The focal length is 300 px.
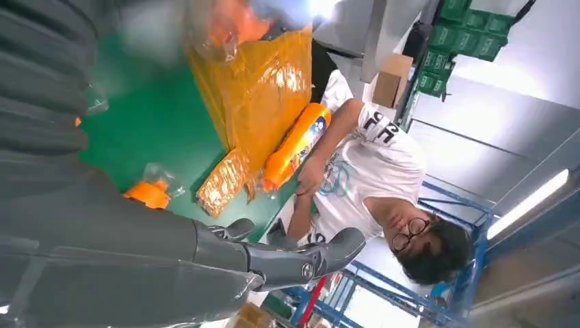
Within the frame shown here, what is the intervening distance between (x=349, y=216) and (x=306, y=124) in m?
0.492

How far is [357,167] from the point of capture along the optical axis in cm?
108.0

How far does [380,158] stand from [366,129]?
12.2cm

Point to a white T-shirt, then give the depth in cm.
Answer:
(362, 165), 107.2 cm

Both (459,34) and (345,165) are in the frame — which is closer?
(345,165)

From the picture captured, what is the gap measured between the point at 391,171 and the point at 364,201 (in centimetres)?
14.6

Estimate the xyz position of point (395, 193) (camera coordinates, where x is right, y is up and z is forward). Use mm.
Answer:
(374, -98, 1050)

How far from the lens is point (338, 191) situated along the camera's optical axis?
112.0cm

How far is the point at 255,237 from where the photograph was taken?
0.919m

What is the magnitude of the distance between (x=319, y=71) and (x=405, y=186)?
0.513 metres

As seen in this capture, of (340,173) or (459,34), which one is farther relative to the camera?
(459,34)

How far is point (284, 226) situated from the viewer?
3.665 ft

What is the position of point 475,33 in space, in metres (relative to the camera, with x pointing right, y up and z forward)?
(2.037, 1.469, 3.233)

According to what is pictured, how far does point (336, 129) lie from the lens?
3.320 ft

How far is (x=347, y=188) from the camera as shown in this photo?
110.3 centimetres

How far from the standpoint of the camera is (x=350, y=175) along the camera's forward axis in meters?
1.093

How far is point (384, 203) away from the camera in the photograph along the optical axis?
3.448 feet
